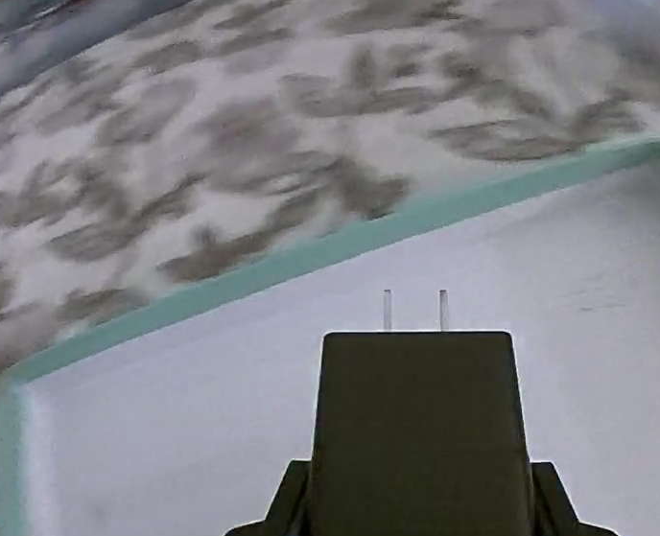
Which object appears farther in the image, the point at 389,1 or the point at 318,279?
the point at 389,1

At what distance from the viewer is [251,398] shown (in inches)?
8.57

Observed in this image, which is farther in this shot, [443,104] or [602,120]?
[443,104]

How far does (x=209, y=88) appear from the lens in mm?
331

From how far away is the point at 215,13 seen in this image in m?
0.380

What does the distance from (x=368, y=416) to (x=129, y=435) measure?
0.519 feet

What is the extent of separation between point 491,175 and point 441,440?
0.555 ft

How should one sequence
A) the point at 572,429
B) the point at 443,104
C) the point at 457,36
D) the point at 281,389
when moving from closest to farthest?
1. the point at 572,429
2. the point at 281,389
3. the point at 443,104
4. the point at 457,36

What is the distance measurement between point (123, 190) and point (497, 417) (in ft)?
0.860

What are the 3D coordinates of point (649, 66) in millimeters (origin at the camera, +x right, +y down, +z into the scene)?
(156, -105, 253)

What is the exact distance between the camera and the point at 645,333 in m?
0.186

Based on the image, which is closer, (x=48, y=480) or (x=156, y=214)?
(x=48, y=480)

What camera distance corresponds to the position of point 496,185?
0.203 metres

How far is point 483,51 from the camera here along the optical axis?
28.5cm

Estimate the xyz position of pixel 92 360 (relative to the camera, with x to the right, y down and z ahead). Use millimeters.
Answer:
(-101, 37, 234)

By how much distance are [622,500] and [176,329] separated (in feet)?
0.578

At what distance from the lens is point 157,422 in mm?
224

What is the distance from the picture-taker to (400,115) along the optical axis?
0.276 meters

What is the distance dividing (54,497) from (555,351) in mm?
213

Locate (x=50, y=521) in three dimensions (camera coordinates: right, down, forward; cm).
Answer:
(-12.3, 10.3, 21.4)

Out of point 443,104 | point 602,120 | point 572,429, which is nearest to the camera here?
point 572,429

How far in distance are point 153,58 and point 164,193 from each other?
0.135 m

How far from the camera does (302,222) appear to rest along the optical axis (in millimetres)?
258
